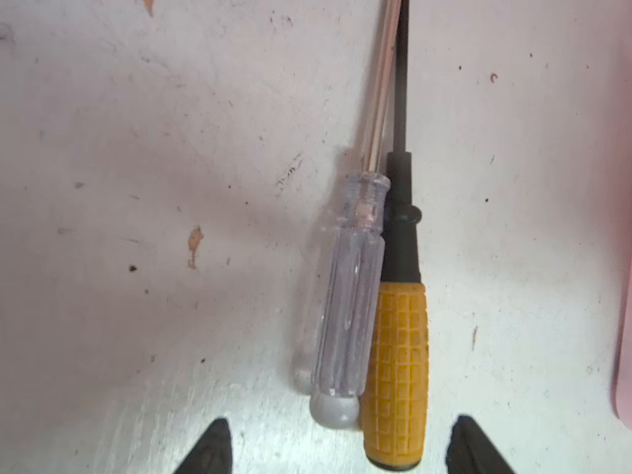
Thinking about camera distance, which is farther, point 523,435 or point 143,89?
point 523,435

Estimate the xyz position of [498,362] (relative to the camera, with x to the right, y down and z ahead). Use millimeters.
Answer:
(82, 52, 184)

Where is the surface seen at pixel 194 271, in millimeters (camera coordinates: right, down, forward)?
(-34, 9, 120)

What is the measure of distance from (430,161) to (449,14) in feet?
0.19

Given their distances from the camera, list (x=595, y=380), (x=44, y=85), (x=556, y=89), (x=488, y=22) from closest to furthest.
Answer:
(x=44, y=85) < (x=488, y=22) < (x=556, y=89) < (x=595, y=380)

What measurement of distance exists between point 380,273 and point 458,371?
0.224ft

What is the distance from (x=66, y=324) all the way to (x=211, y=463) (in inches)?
2.09

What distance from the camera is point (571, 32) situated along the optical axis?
19.7cm

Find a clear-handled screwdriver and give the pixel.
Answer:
[347,308]

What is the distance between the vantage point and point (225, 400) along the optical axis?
12.7 cm

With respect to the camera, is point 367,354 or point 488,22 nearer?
point 367,354

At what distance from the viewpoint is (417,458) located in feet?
0.44

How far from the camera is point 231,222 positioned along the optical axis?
4.89 inches

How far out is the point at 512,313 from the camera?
0.19 meters

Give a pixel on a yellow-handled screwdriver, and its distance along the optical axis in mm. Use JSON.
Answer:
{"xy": [399, 359], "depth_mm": 132}

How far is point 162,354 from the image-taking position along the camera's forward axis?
118mm

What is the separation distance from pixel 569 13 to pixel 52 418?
257 millimetres

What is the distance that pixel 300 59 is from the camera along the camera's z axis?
131 millimetres

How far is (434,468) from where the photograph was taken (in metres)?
0.17
